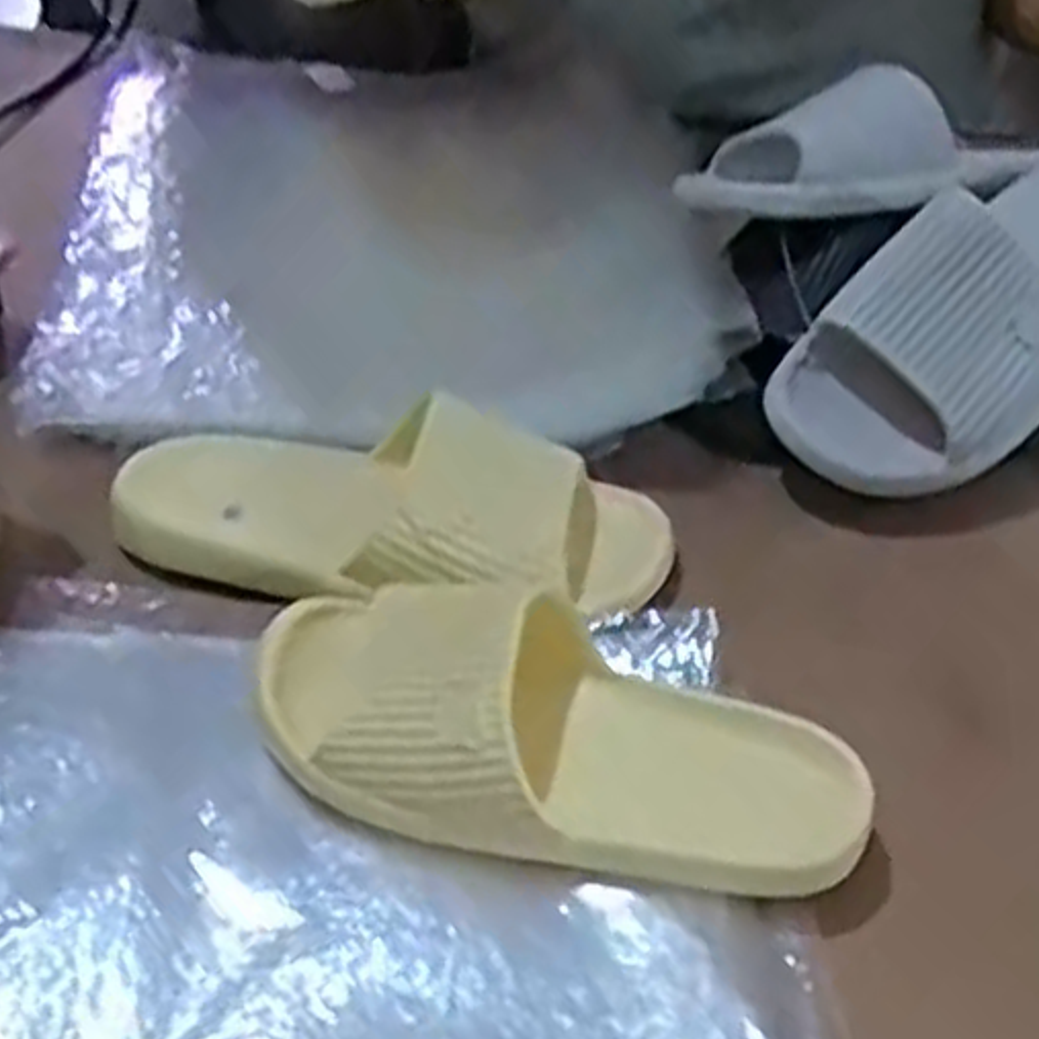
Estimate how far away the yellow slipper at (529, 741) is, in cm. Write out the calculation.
Edge pixels: (257, 676), (873, 790)
True size across the view ≈ 24.0 cm
Size in the image = √((873 − 257)² + (790 − 676)²) = 626 px
Focal length ≈ 1420 px
Distance from the camera = focal length × true size / size in the image = 1420 × 24.0 / 626 = 54.4 cm
